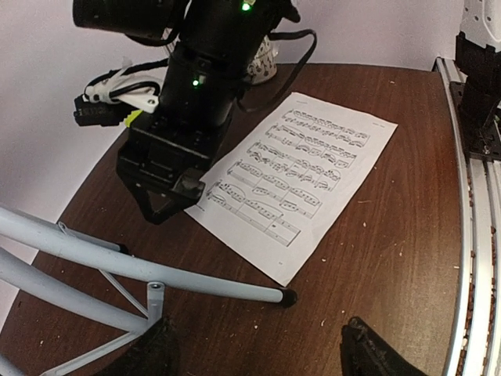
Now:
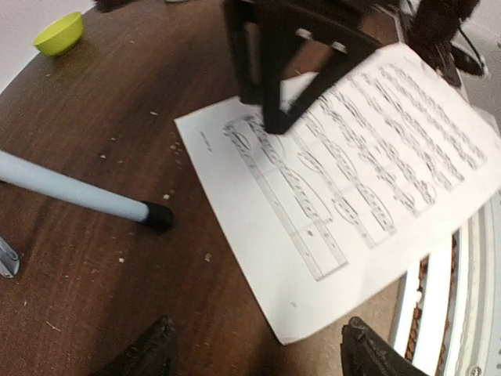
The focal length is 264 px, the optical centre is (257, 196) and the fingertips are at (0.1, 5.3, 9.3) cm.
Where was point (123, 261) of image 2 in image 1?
[257, 327]
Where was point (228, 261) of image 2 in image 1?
[337, 325]
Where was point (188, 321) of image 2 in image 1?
[308, 366]
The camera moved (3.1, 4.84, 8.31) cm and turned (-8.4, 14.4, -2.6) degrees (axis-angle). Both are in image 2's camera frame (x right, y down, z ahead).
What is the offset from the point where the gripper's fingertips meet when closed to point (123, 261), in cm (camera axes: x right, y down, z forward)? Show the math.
Same point in image 1: (257, 327)
Lens distortion: too large to triangulate
Depth ≈ 17.8 cm
Right of the camera ≈ -10.1 cm
Down from the camera ≈ 4.9 cm
Offset = (right, down, depth) − fingertips = (-10.1, 4.9, 17.8) − (0.1, 5.3, 9.3) = (-10.2, -0.4, 8.5) cm
Would the fingertips close on that exact spot? no
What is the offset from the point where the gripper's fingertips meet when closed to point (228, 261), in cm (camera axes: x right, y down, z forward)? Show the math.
Same point in image 1: (337, 325)
Lens distortion: too large to triangulate
Depth ≈ 17.5 cm
Right of the camera = (x − centre x) × depth ÷ focal length = (228 − 257) × 17.5 ÷ 264 = -1.9 cm
Down from the camera = (y − centre y) × depth ÷ focal length = (261 − 196) × 17.5 ÷ 264 = 4.3 cm
Offset = (right, down, depth) − fingertips = (-1.9, 4.3, 17.5) − (0.1, 5.3, 9.3) = (-2.0, -1.0, 8.2) cm
Would the fingertips close on that exact spot? no
